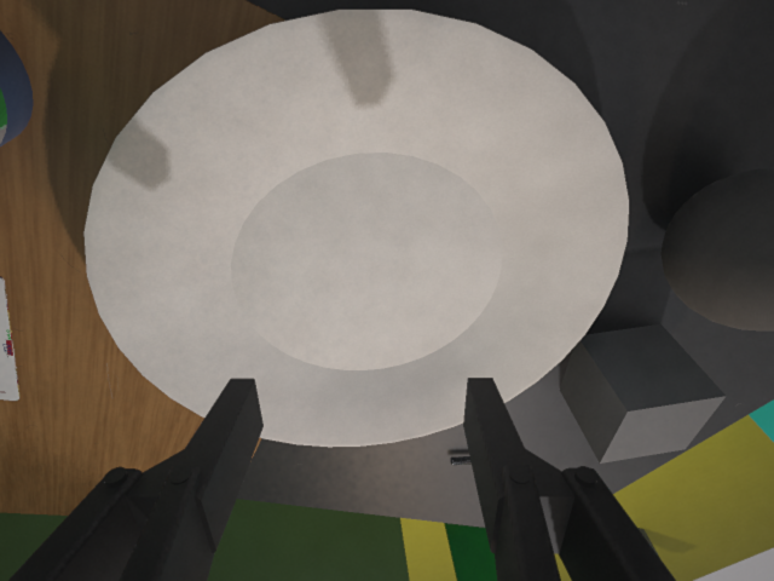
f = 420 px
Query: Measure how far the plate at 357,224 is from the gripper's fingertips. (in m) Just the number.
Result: 0.074
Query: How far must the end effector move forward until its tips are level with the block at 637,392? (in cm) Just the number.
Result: 6.6
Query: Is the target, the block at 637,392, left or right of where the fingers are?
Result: right
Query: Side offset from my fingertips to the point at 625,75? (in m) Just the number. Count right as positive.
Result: +0.096
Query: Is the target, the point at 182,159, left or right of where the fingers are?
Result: left
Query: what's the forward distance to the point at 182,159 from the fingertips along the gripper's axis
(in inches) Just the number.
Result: 1.3
